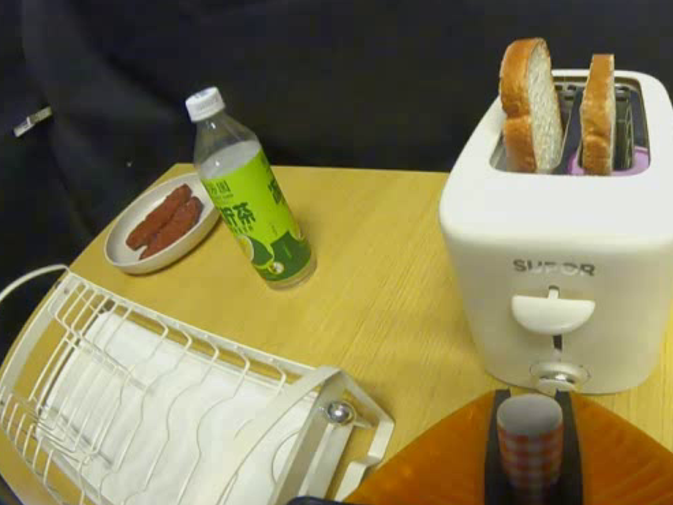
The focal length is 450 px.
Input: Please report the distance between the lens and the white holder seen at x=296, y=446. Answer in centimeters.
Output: The camera is 21.8 centimeters from the white holder seen at x=296, y=446.
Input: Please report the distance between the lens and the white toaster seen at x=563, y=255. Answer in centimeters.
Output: The camera is 16.5 centimeters from the white toaster seen at x=563, y=255.
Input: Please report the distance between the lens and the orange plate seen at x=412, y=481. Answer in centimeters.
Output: The camera is 9.4 centimeters from the orange plate seen at x=412, y=481.
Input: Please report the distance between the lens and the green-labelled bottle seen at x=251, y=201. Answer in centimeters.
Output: The camera is 37.5 centimeters from the green-labelled bottle seen at x=251, y=201.
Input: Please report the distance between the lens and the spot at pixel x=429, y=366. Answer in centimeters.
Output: The camera is 32.0 centimeters from the spot at pixel x=429, y=366.
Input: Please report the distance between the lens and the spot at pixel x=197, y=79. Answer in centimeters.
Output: The camera is 67.7 centimeters from the spot at pixel x=197, y=79.
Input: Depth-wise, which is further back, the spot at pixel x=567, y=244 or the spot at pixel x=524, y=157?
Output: I'd go with the spot at pixel x=524, y=157.
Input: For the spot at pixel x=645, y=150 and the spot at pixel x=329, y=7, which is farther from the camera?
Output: The spot at pixel x=329, y=7, by depth.
